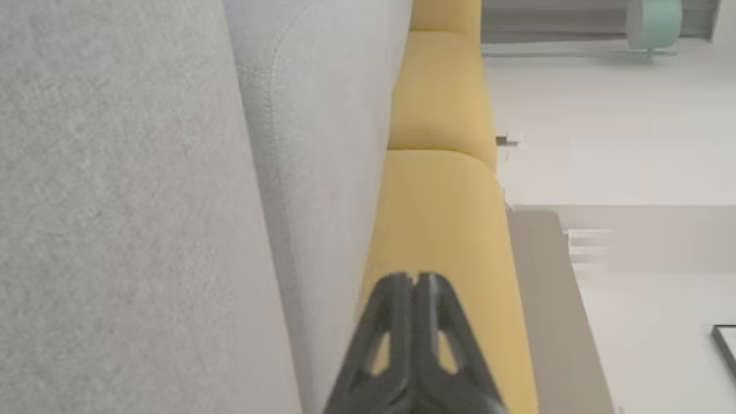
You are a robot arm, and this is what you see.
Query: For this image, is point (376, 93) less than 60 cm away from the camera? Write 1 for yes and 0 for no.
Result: 0
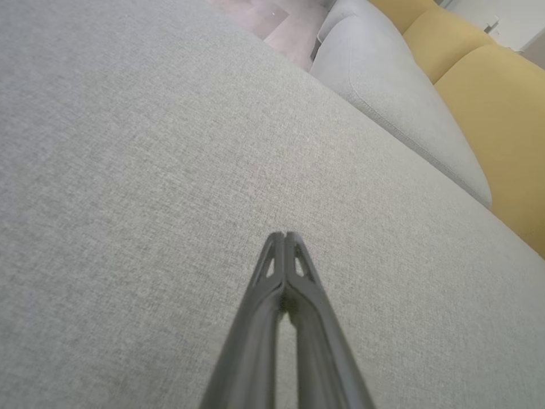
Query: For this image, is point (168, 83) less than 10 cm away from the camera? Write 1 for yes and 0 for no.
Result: 0
